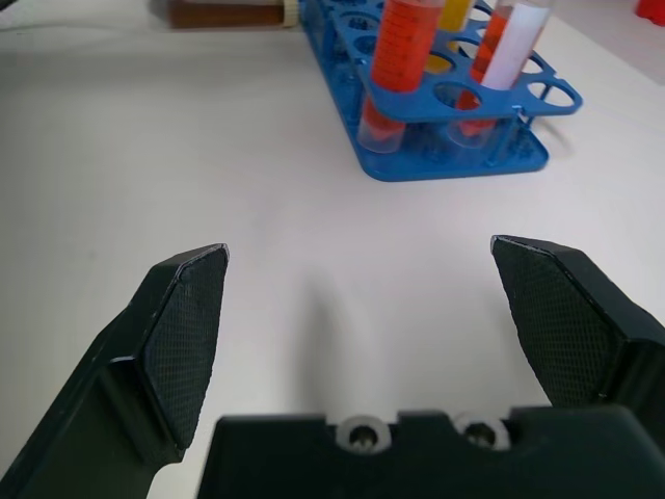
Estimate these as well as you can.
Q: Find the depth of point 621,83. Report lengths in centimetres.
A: 36.7 centimetres
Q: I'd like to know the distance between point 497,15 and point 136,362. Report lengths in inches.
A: 9.3 inches
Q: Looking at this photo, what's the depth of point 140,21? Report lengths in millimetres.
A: 313 millimetres
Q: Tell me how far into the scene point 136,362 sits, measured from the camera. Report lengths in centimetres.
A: 5.9 centimetres
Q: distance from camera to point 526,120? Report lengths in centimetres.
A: 27.7 centimetres
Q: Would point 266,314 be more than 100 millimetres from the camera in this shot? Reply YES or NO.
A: YES
